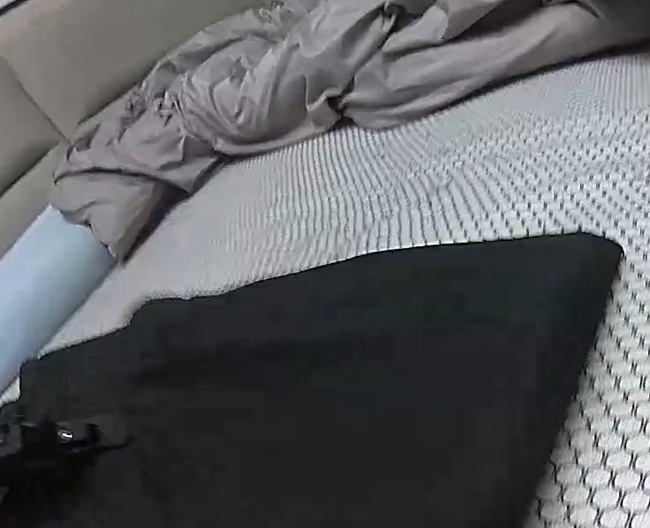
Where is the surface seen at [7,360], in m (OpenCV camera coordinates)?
(-0.528, 0.112, 0.772)

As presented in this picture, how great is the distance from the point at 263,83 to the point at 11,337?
0.550 metres

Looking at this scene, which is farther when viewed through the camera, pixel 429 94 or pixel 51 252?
pixel 51 252

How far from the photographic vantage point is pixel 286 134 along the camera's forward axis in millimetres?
818

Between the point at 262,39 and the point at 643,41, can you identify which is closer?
the point at 643,41

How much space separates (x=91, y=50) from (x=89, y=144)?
0.630 metres

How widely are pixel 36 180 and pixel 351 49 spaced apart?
0.940 metres

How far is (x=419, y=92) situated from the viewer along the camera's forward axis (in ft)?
2.062

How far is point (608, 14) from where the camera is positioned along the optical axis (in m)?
0.499

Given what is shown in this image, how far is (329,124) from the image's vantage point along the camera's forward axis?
757 millimetres

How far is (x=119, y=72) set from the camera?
58.34 inches

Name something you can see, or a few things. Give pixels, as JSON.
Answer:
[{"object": "black pants", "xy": [320, 415]}]

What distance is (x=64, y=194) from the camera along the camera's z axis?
93.5 cm

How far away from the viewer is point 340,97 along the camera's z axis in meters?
0.720

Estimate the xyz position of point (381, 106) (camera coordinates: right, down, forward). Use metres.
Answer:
(0.060, -0.199, 0.662)

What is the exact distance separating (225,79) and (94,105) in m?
0.761

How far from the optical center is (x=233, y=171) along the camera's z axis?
0.857 metres
